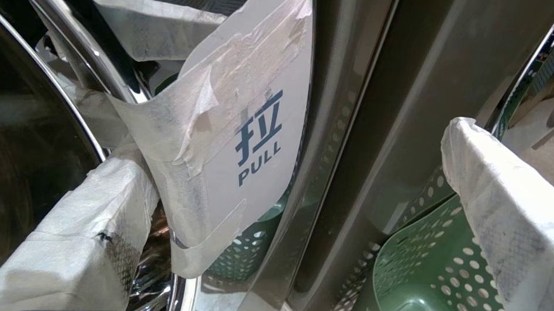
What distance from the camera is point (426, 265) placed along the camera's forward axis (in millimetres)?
594

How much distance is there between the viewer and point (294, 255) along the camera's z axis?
423 millimetres

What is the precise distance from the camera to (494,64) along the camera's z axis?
0.850 ft

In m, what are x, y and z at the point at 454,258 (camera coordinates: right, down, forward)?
(0.255, 0.149, 0.555)

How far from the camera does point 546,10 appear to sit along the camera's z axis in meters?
0.23

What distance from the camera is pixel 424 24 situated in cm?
20.3

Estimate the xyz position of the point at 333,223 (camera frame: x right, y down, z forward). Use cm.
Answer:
(5.4, 6.6, 37.1)

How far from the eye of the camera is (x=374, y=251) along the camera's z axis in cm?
46.1

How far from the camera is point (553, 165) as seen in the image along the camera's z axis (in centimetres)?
97.2

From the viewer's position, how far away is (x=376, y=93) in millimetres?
244

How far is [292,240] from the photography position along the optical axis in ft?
1.27

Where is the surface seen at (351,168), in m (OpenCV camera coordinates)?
(0.058, 0.010, 0.304)
